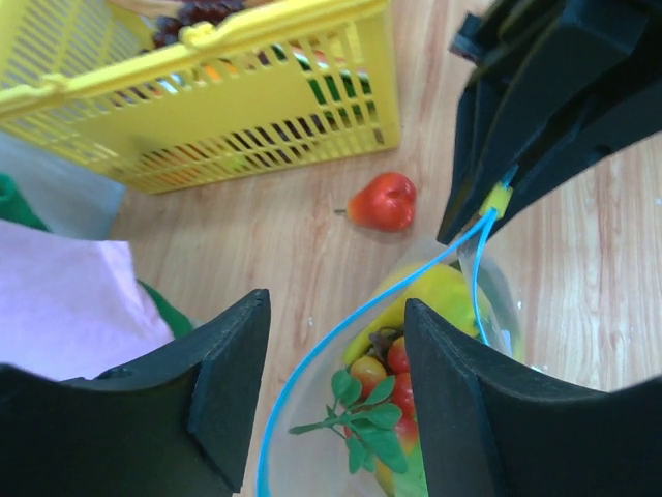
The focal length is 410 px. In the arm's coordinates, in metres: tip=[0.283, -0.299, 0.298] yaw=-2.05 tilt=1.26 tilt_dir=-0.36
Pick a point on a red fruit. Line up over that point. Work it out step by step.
Red fruit: at (396, 359)
Where the gripper would land: (437, 371)
Error right in the image ≈ -0.004 m
Error up in the image ≈ -0.008 m, after correcting for the viewing angle (in raw pixels, the point is above the landing spot)
Image right, in the arm's axes = (cos(yaw), sin(yaw)) = (cos(-2.05), sin(-2.05)) = (-0.461, -0.887)
Image up, in the arm's axes = (-sin(yaw), cos(yaw)) = (0.887, -0.461)
Move = error right · image right + error up · image up = -0.004 · (-0.461, -0.887) + (-0.008) · (0.887, -0.461) = (-0.005, 0.007) m
New position = tip + move = (0.283, -0.299) + (-0.005, 0.007) = (0.278, -0.292) m
Distance to move = √((-0.005)² + 0.007²) = 0.009 m
Already lined up (within 0.02 m)? 0.009 < 0.02, so yes
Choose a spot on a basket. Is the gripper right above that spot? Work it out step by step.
Basket: at (286, 87)
Where the gripper would land: (437, 371)
Error right in the image ≈ -0.097 m
Error up in the image ≈ 0.235 m
Image right, in the arm's axes = (cos(yaw), sin(yaw)) = (cos(-2.05), sin(-2.05)) = (-0.461, -0.887)
Image up, in the arm's axes = (-sin(yaw), cos(yaw)) = (0.887, -0.461)
Move = error right · image right + error up · image up = -0.097 · (-0.461, -0.887) + 0.235 · (0.887, -0.461) = (0.253, -0.022) m
New position = tip + move = (0.283, -0.299) + (0.253, -0.022) = (0.536, -0.321) m
Distance to move = √(0.253² + (-0.022)²) = 0.254 m
Lined up (within 0.02 m)? 0.254 ≥ 0.02, so no
